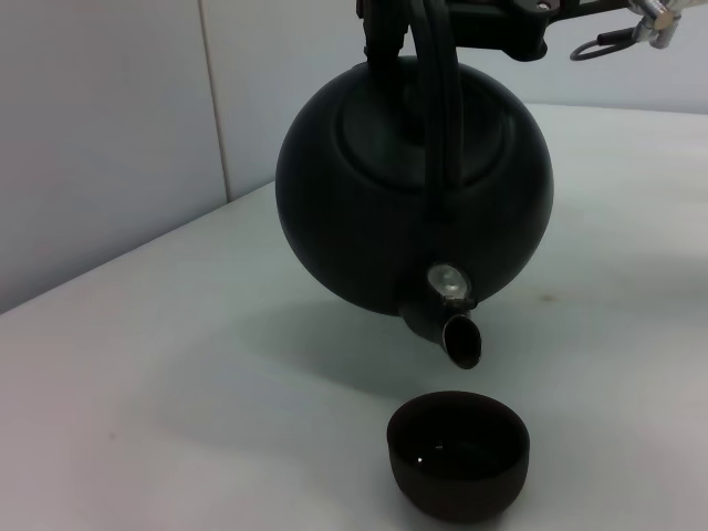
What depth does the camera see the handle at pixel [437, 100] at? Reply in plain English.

The image puts the handle at pixel [437, 100] at a depth of 23.0 centimetres.

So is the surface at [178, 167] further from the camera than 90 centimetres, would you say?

no

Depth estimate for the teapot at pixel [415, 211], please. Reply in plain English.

The teapot at pixel [415, 211] sits 25.3 centimetres from the camera.

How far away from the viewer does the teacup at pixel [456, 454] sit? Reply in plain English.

The teacup at pixel [456, 454] appears at a camera distance of 26.6 centimetres.

